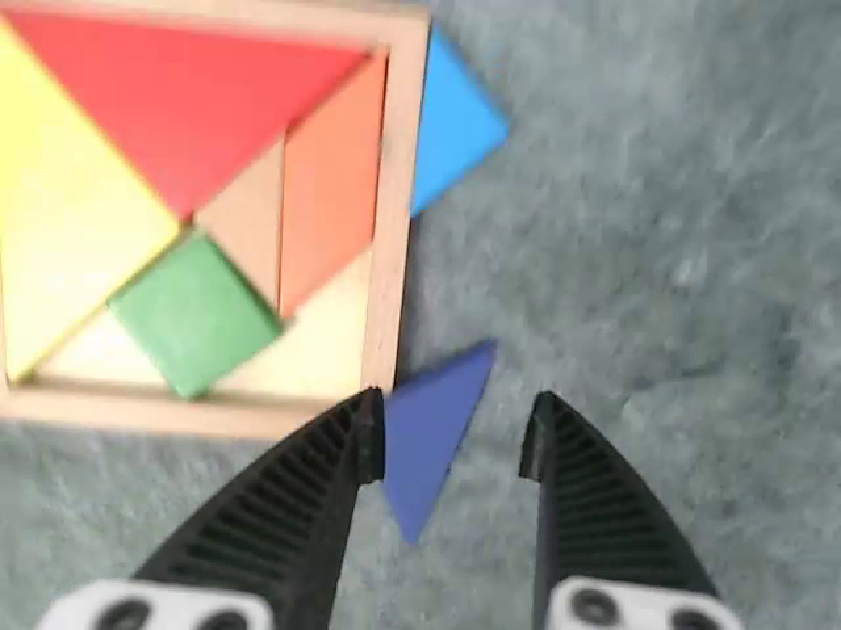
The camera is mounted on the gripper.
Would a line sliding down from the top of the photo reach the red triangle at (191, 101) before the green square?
Yes.

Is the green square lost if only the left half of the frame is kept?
No.

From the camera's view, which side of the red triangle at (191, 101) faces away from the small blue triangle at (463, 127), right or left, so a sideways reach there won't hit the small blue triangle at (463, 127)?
Left.

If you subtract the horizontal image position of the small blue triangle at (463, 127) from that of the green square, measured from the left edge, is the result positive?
No.

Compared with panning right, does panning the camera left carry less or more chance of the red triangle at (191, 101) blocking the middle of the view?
More.

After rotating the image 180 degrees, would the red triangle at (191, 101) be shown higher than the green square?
No.

